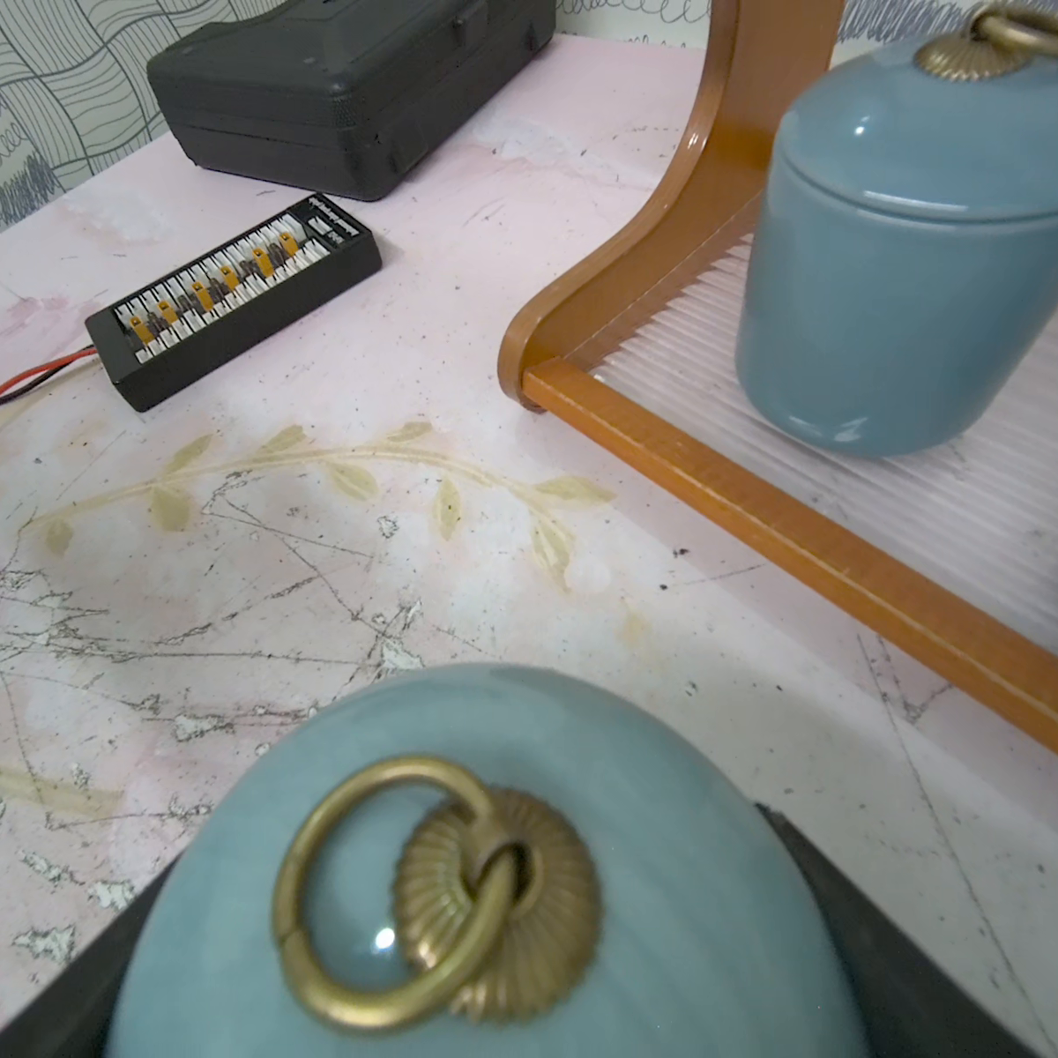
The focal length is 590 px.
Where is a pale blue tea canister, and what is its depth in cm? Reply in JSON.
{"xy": [483, 872], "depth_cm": 5.8}
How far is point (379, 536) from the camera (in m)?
0.220
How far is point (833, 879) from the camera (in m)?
0.077
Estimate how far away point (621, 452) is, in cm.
19.5
